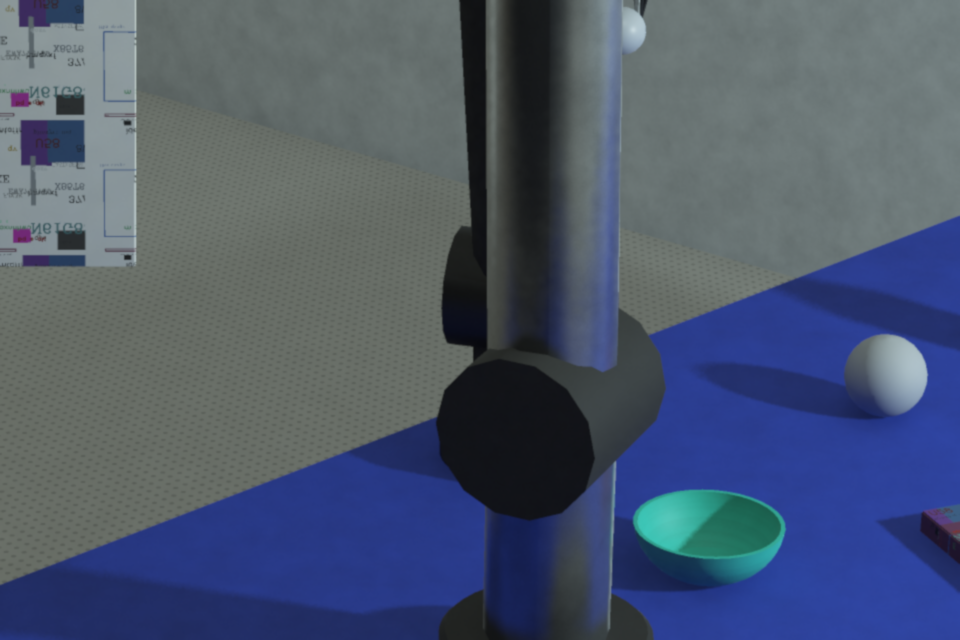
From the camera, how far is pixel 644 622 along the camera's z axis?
1917 mm

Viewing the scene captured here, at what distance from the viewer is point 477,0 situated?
6.554 feet

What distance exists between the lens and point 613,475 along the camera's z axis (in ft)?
6.091

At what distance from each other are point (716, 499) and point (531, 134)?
1.475 feet

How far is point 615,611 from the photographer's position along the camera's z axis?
6.332ft

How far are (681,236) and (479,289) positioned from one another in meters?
2.901

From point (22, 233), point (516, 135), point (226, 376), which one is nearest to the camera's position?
point (516, 135)

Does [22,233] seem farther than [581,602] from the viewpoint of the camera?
Yes

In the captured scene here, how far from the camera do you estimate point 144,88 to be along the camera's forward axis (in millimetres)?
5723

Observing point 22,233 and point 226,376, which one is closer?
point 22,233

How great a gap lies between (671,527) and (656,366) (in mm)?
255

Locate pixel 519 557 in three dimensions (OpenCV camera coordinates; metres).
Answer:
(0.025, 0.150, 1.848)

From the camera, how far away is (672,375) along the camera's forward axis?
93.31 inches

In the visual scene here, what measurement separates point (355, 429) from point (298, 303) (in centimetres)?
49.1

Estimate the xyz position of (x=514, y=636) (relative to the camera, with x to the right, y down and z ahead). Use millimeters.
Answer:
(22, 202, 1871)

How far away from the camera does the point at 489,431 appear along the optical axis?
5.915 feet

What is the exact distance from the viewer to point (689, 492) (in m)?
2.091
